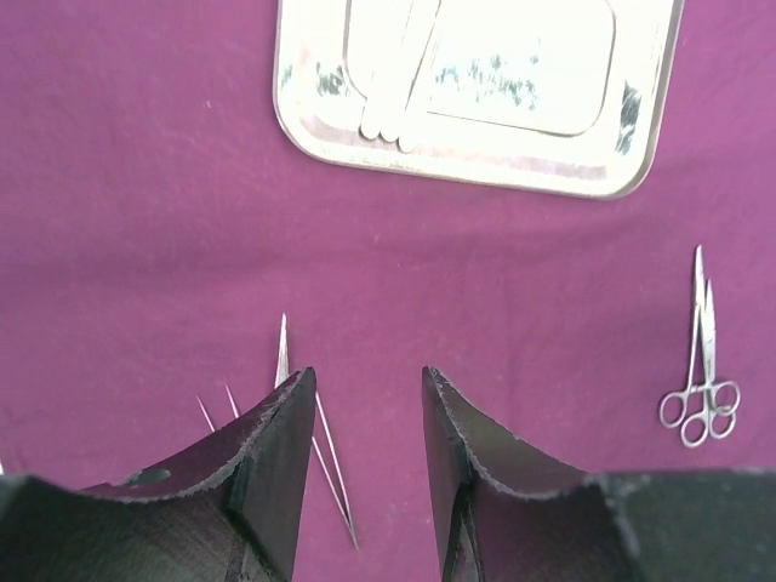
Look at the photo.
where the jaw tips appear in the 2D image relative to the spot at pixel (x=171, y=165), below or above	below
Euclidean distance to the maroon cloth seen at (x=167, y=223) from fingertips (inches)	6.8
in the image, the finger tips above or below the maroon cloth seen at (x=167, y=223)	below
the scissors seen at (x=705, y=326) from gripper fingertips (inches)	12.9
